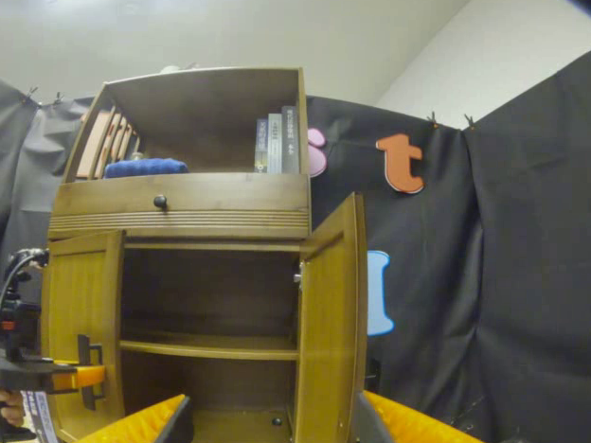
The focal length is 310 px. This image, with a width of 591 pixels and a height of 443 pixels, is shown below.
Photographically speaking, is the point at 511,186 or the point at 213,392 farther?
the point at 511,186

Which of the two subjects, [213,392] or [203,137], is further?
[203,137]

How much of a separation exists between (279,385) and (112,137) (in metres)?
0.997

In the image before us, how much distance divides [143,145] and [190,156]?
0.697 ft

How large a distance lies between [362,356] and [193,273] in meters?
0.684

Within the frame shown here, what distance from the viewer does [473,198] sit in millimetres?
1077

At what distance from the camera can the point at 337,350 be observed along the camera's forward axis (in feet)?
0.951

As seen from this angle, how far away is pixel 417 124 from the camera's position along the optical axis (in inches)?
48.40

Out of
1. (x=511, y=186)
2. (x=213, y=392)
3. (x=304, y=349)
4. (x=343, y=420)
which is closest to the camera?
(x=343, y=420)

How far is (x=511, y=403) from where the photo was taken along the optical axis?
2.043ft

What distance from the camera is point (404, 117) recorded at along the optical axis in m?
1.231

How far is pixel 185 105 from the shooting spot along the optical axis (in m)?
0.870

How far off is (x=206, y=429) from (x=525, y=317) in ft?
3.308

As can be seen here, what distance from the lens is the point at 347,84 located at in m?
2.451

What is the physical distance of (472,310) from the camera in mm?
928

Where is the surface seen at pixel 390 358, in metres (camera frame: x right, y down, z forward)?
(0.320, 0.492, 0.859)

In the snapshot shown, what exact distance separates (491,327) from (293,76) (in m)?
1.106

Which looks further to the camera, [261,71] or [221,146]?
[221,146]

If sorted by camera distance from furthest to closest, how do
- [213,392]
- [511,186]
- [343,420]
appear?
[511,186] > [213,392] > [343,420]

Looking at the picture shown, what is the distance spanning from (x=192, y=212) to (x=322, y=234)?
275 mm

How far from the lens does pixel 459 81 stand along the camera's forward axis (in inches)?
56.76

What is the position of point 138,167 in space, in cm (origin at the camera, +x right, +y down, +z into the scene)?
(-33.5, -14.6, 59.1)

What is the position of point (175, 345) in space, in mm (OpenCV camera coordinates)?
(-239, 275, 518)
